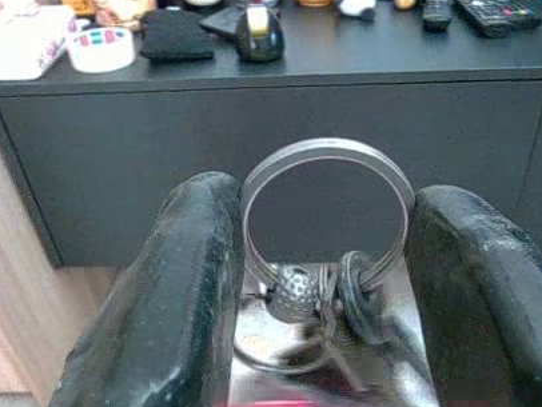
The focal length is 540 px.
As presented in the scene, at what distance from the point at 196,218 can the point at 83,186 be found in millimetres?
822

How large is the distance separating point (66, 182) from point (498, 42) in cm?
68.4

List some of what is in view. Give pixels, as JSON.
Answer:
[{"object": "key ring", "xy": [327, 150]}]

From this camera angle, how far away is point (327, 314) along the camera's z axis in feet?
0.331

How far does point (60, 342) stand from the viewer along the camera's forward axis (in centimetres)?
97.5

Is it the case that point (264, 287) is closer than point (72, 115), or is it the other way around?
point (264, 287)

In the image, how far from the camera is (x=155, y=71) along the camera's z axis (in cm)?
77.6

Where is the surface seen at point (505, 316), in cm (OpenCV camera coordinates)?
(2.6, 1.3, 5.9)

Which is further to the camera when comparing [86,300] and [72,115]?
[86,300]

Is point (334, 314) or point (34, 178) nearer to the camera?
point (334, 314)

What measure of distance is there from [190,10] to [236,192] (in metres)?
0.959

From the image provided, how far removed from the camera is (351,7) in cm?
89.2

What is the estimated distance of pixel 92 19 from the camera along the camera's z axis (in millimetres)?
953

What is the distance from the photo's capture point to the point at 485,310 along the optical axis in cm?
6.2

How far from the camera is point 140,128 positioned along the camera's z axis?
791mm

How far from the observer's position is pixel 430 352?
81 mm

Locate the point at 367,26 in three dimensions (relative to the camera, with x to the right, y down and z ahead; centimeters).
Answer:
(15.5, -28.3, 86.5)
